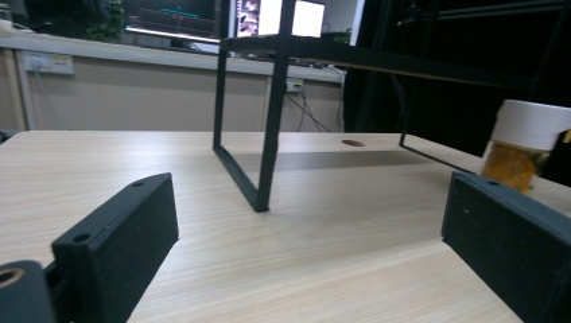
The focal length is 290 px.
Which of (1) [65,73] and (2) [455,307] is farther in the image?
(1) [65,73]

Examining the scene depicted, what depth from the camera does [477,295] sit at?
227 millimetres

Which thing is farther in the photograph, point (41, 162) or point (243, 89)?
point (243, 89)

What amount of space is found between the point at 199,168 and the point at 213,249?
0.625 feet

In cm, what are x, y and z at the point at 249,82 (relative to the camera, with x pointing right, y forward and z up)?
(-19.2, 159.4, 43.5)

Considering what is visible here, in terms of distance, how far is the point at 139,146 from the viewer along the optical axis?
18.47 inches

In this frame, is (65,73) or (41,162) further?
(65,73)

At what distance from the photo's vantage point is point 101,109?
1.35 m

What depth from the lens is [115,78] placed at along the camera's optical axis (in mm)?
1327

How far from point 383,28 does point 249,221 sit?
129.0 cm

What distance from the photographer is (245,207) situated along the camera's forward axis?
316mm

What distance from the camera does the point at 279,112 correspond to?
0.874 feet

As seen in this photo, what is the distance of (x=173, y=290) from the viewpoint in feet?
0.63

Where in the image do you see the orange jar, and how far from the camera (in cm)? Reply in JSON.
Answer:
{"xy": [525, 144], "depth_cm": 31.9}

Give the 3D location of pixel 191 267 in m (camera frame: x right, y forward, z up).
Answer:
(-0.069, 0.215, -0.077)

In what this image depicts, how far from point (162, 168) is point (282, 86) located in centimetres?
22.1

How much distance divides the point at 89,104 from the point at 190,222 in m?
1.36

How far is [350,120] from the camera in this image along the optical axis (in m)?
1.62
